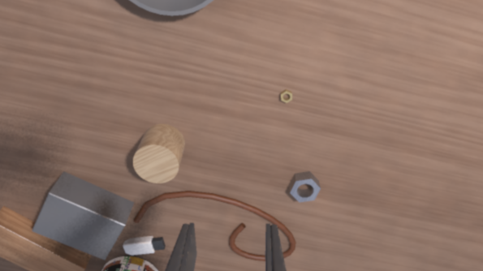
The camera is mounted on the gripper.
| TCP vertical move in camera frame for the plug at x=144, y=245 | down |
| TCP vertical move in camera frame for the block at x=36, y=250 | down |
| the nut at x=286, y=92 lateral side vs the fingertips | right |
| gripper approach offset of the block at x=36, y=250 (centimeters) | 19.1 |
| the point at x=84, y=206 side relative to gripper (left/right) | left |
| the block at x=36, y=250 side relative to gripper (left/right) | left |
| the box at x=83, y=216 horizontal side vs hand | left |
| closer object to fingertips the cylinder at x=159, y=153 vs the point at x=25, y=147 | cylinder at x=159, y=153 |
